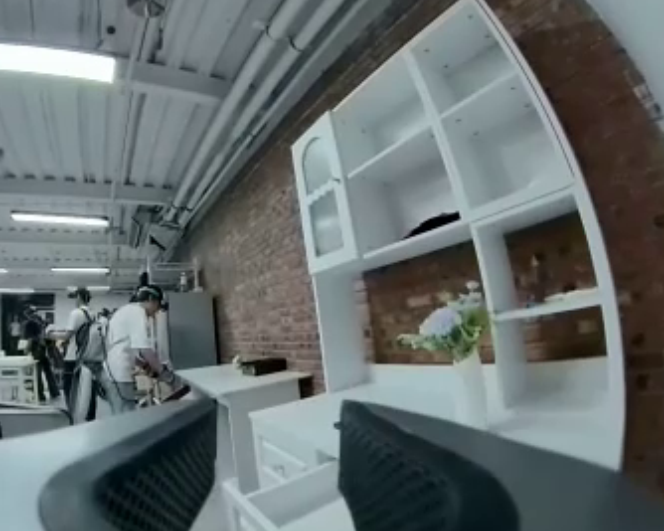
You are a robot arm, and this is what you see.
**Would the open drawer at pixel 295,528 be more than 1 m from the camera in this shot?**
No

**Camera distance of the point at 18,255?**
3.05 m

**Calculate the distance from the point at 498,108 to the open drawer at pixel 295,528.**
1.16 m

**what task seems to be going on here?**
it looks like the gripper is working around an open desk drawer, maybe to close it or handle something in it.

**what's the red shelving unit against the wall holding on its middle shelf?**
the shelving unit is actually white, and there's a dark object on that shelf.

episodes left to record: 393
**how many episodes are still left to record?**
there are 393 episodes left to record.

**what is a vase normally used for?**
holding flowers

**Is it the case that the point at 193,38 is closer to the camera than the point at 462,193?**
No

